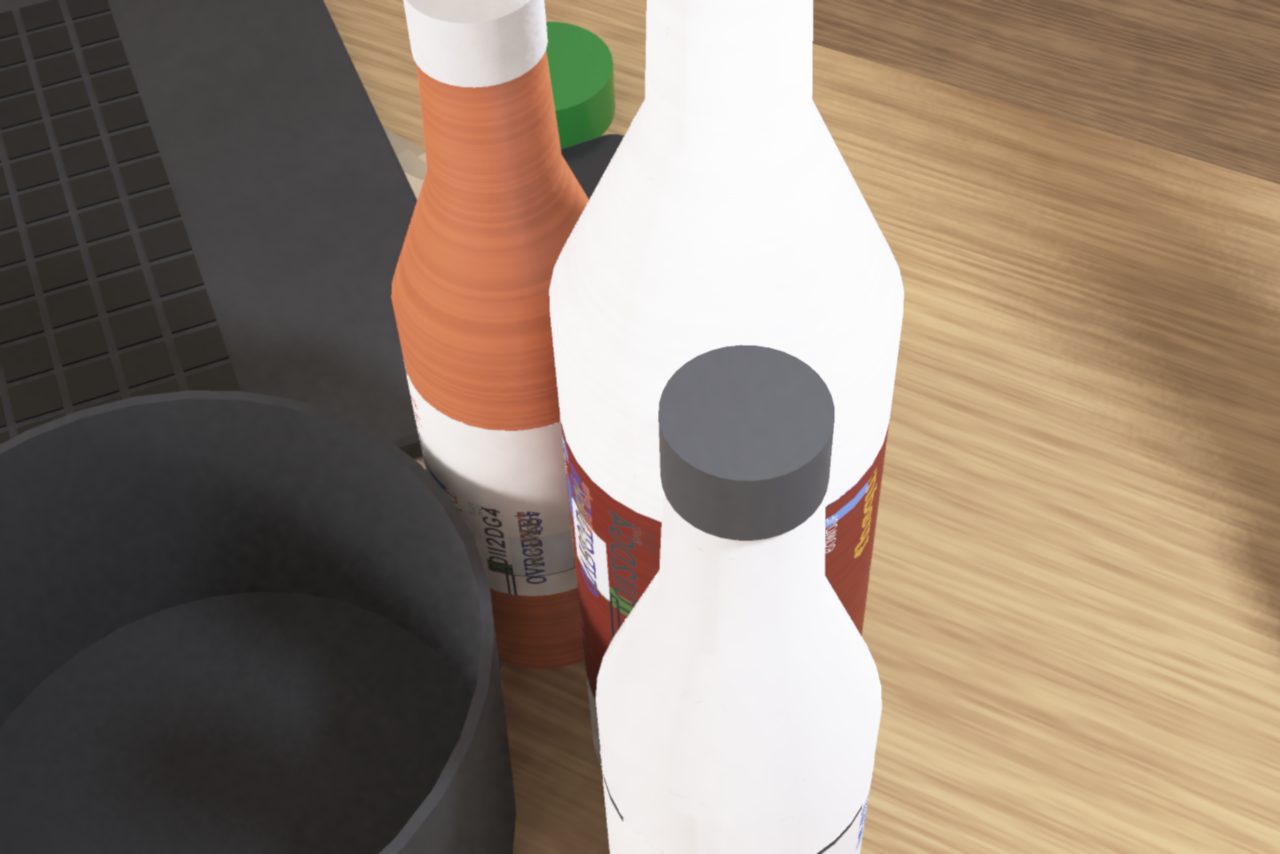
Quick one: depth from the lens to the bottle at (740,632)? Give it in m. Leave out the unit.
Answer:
0.322
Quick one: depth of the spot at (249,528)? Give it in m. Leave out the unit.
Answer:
0.525
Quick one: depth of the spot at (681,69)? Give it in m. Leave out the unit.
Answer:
0.315
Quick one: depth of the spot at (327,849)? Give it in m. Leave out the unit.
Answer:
0.494
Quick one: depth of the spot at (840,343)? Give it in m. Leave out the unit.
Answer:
0.353
